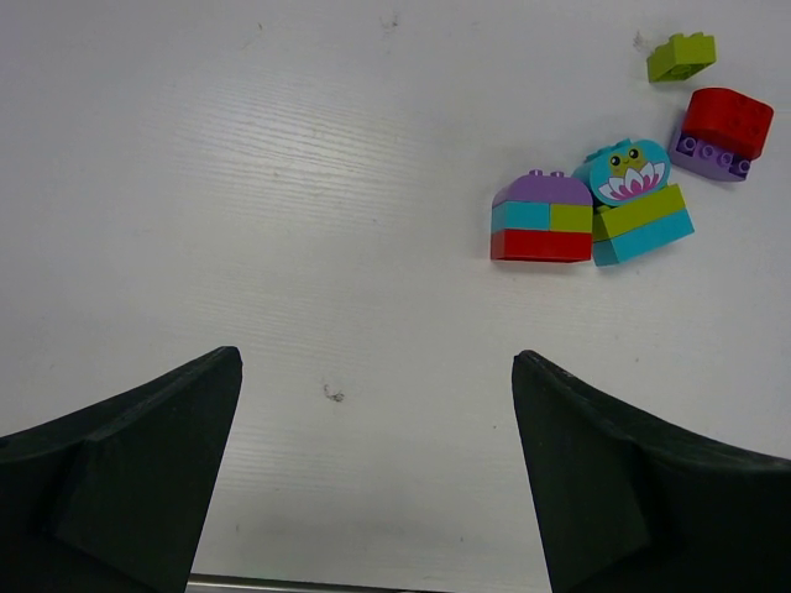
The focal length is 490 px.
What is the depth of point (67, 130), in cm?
32.2
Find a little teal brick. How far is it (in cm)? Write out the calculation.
Position in the image: (512, 215)
Edges: (492, 217), (549, 217)
Apparent size = 549 − 492 = 57 px
True size ≈ 3.9 cm
Depth = focal length × true size / apparent size = 490 × 3.9 / 57 = 33.5 cm
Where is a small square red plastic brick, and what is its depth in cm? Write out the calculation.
Position in the image: (517, 246)
Edges: (490, 244), (591, 248)
Apparent size = √((591 − 490)² + (248 − 244)²) = 101 px
True size ≈ 6.8 cm
Depth = focal length × true size / apparent size = 490 × 6.8 / 101 = 33.0 cm
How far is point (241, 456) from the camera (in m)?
0.34
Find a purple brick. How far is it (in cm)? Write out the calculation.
Position in the image: (539, 188)
Edges: (504, 188), (584, 187)
Apparent size = √((584 − 504)² + (188 − 187)²) = 80 px
True size ≈ 5.7 cm
Depth = focal length × true size / apparent size = 490 × 5.7 / 80 = 34.9 cm
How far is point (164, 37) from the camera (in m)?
0.33
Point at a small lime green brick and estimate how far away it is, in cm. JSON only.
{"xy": [682, 56], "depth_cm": 33.8}
